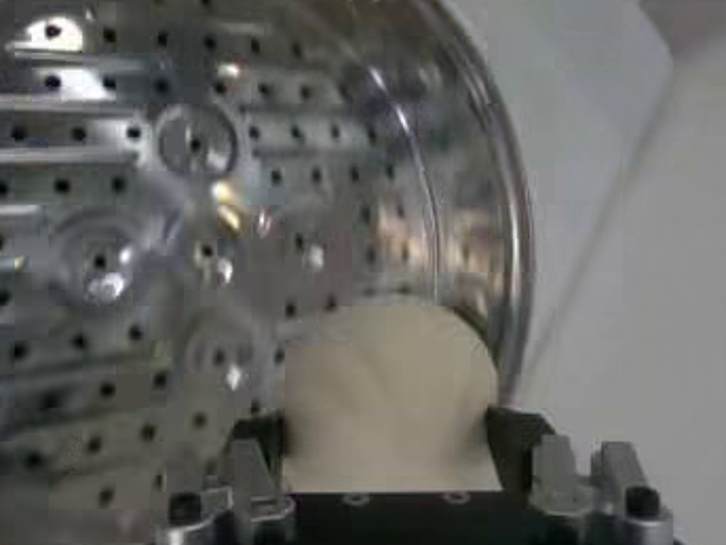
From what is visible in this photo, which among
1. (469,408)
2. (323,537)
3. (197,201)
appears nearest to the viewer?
(323,537)

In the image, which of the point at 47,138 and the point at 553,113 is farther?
the point at 553,113

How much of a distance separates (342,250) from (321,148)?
0.06 m

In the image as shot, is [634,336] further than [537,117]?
No

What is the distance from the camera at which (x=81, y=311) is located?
0.31 metres

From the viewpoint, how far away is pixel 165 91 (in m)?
0.33

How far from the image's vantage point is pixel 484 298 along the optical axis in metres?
0.38

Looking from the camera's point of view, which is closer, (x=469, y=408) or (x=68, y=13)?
(x=469, y=408)

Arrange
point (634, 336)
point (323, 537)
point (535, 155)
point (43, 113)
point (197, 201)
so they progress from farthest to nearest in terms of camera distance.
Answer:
1. point (535, 155)
2. point (634, 336)
3. point (197, 201)
4. point (43, 113)
5. point (323, 537)

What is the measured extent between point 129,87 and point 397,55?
141mm

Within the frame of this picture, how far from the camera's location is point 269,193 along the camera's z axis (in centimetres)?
36.0

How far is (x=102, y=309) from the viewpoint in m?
0.31

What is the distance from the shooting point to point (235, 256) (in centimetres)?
34.8

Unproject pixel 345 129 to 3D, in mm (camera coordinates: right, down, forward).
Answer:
(-10, -79, 387)

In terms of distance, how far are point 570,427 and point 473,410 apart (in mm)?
372

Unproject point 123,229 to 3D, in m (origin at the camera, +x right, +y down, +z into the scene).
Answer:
(-0.110, -0.020, 0.319)

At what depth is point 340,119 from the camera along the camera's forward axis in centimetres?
38.7

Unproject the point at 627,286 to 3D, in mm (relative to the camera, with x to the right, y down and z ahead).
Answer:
(242, 12, 635)

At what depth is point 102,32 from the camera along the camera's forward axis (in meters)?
0.32

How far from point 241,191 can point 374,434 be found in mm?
168

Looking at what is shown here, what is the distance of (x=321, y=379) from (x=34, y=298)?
0.14 metres

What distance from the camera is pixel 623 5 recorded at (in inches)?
30.18

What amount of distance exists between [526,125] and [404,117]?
0.30 meters
